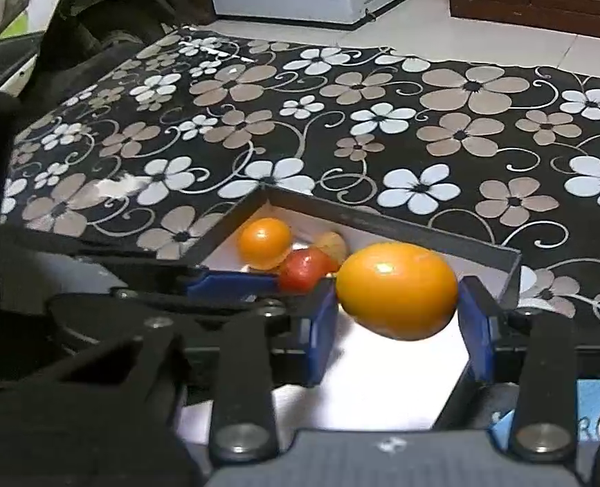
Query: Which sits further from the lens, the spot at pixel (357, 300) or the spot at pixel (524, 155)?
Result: spot at pixel (524, 155)
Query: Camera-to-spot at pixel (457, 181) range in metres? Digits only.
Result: 0.355
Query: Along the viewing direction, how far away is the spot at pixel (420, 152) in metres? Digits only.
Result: 0.390
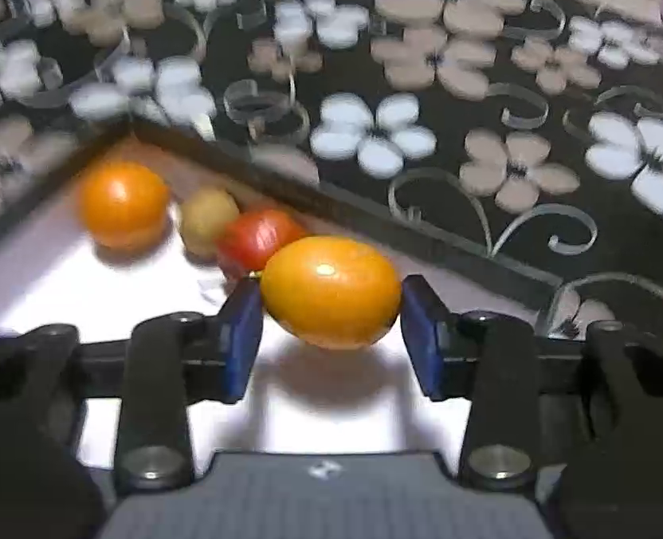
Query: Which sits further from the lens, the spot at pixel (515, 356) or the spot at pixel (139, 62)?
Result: spot at pixel (139, 62)
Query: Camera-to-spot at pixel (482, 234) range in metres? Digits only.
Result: 0.238
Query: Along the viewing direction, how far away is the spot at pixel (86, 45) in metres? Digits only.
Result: 0.316
